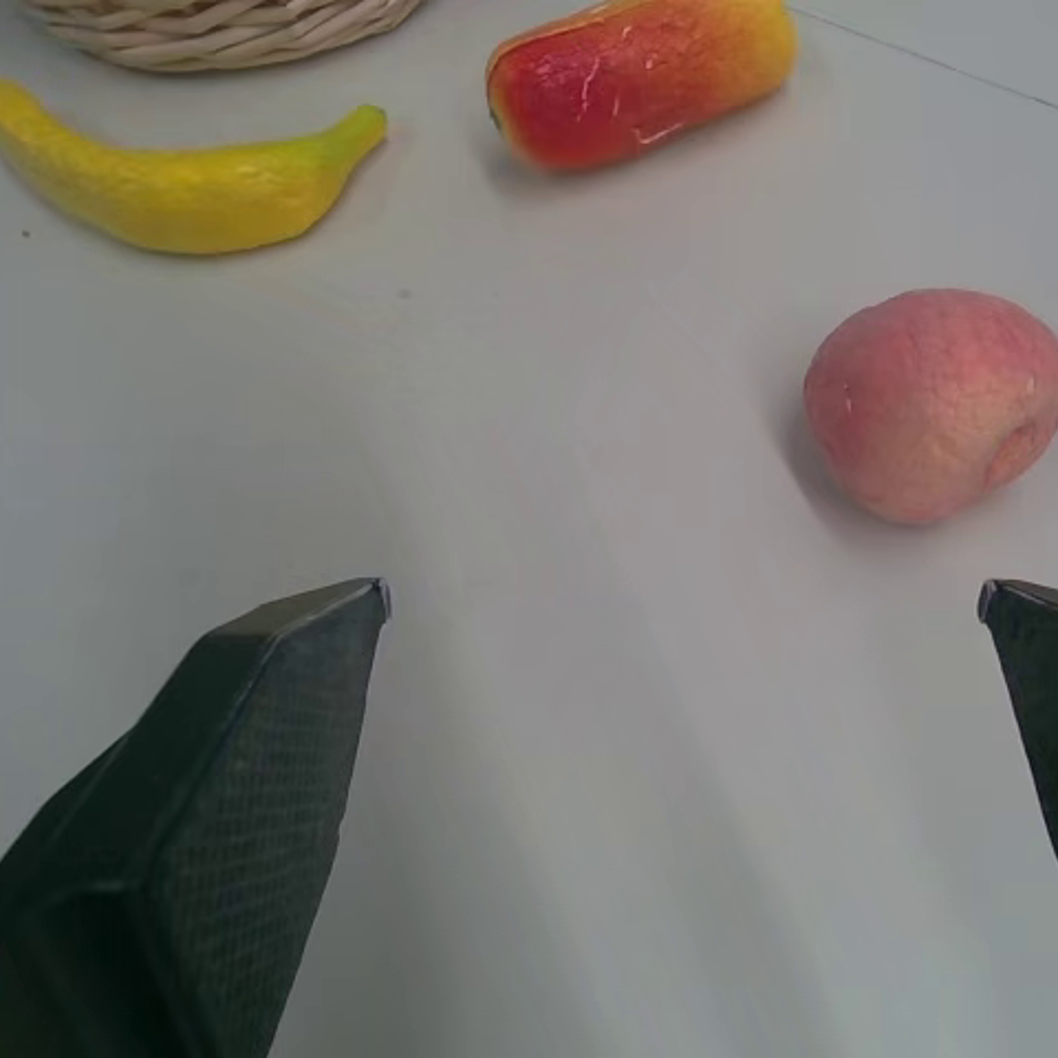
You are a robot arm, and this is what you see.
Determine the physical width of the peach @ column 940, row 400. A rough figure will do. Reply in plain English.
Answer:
From the image, the width of the peach @ column 940, row 400 is estimated at 6cm.
